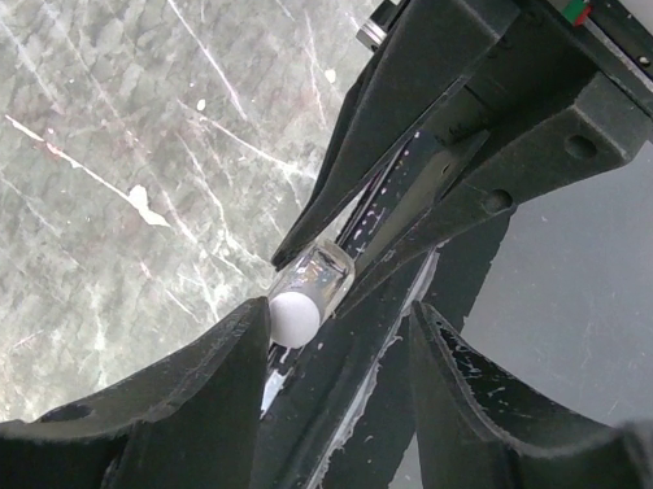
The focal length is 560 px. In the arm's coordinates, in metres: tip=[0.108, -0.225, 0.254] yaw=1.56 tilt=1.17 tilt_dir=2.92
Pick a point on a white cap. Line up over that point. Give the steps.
White cap: pixel (294, 310)
Where the gripper would land: (190, 348)
Offset right in the image ≈ -0.011 m (measured parallel to the ground, though from here the point appears right of the landing spot)
Offset up in the image ≈ 0.000 m
Image right, in the arm's axes = (cos(yaw), sin(yaw)) = (cos(1.56), sin(1.56)) = (0.011, 1.000)
Image up, in the arm's axes = (-sin(yaw), cos(yaw)) = (-1.000, 0.011)
Move = offset right · image right + offset up · image up = -0.011 · (0.011, 1.000) + 0.000 · (-1.000, 0.011) = (0.000, -0.011) m
Target = tip + move = (0.108, -0.225) + (0.000, -0.011) = (0.108, -0.236) m
Distance to move = √(0.000² + (-0.011)²) = 0.011 m
Lined up before the move (within 0.02 m)? 0.011 < 0.02, so yes
